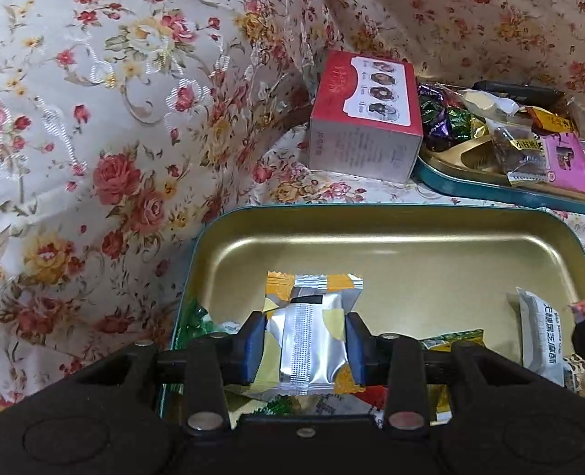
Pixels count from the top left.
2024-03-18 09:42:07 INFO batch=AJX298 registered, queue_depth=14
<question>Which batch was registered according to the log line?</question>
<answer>AJX298</answer>
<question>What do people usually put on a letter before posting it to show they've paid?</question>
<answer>A postage stamp</answer>
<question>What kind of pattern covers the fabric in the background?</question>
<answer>It has a floral print with red and pink blooms on a pale background.</answer>
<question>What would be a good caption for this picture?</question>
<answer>Gripper lifting a silver packet from a golden tray</answer>
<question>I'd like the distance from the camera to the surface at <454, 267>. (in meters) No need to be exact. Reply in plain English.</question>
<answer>The surface at <454, 267> sits about 0.25 metres away.</answer>
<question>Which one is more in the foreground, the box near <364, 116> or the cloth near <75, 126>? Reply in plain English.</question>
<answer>The nearer one is the cloth.</answer>
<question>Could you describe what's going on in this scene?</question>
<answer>A black gripper is holding a shiny silver packet with orange-brown ends over a gold-coloured tray with a teal rim. Other small wrapped packets lie in the tray, and a second tray of packets sits behind it next to a red and white box. Flowery fabric fills the background.</answer>
